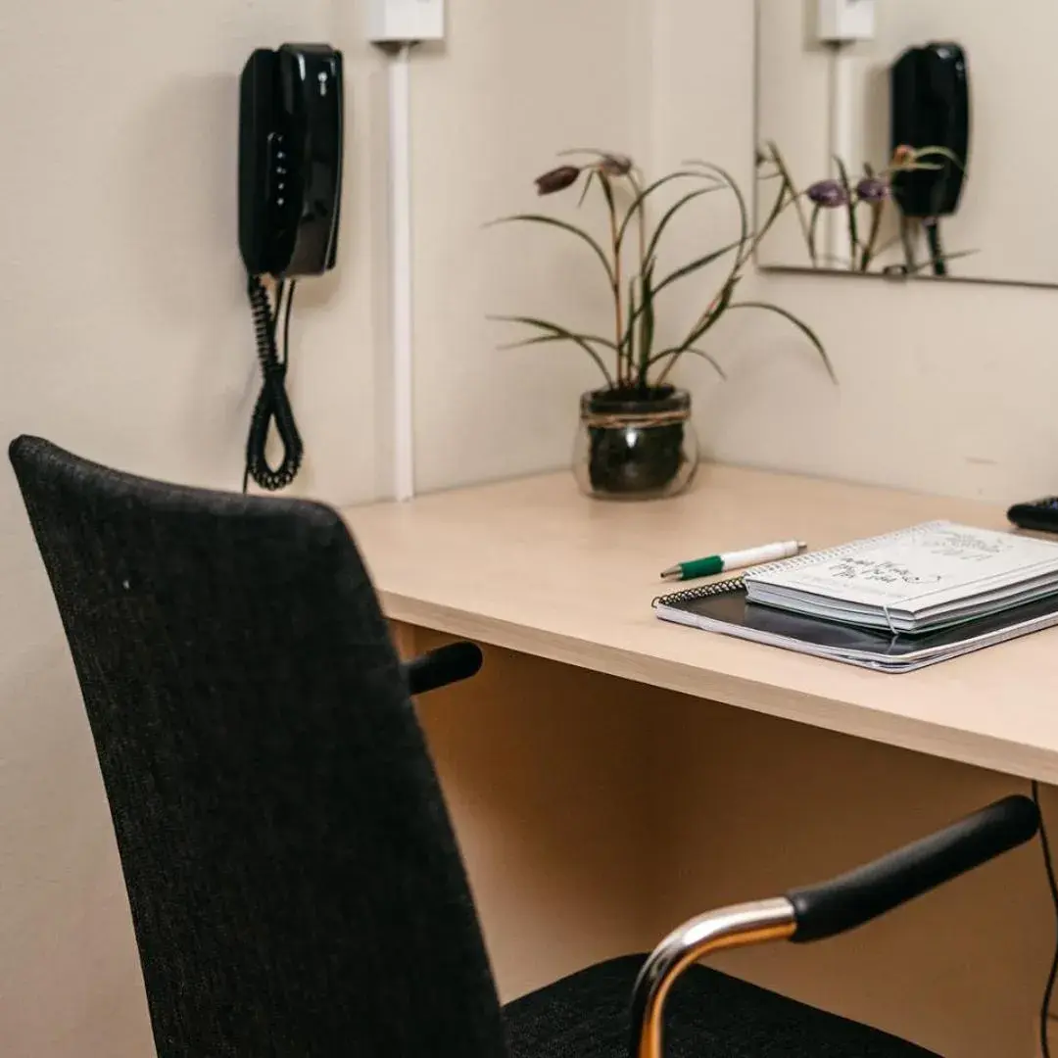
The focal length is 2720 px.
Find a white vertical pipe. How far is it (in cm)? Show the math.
Position in the image: (399, 265)
Opposite edges: (399, 48), (402, 499)
Apparent size = √((402 - 399)² + (499 - 48)²) = 451 px
True size ≈ 40.0 cm
Distance = focal length × true size / apparent size = 2720 × 40.0 / 451 = 241.2 cm
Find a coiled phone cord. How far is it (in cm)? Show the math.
Position in the image: (272, 392)
Opposite edges: (261, 277), (272, 491)
Apparent size = √((272 - 261)² + (491 - 277)²) = 214 px
True size ≈ 18.3 cm
Distance = focal length × true size / apparent size = 2720 × 18.3 / 214 = 232.6 cm
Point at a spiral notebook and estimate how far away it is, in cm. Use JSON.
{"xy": [899, 646], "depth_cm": 194.3}
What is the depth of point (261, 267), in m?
2.268
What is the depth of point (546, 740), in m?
2.455
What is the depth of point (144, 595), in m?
1.637
